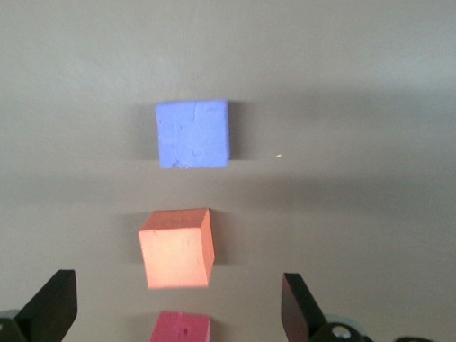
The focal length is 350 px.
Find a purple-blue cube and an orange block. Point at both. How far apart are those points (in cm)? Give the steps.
Purple-blue cube: pixel (192, 127), depth ≈ 30.8 cm
Orange block: pixel (175, 238), depth ≈ 33.7 cm
Offset in the image plane ≈ 10.5 cm
Depth offset = 33.7 − 30.8 = 2.9 cm
Straight-line distance = √(offset in the image plane² + depth offset²) = √(10.5² + 2.9²) = 10.9 cm
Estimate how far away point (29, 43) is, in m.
0.369
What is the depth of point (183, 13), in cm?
34.5
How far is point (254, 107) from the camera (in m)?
0.355
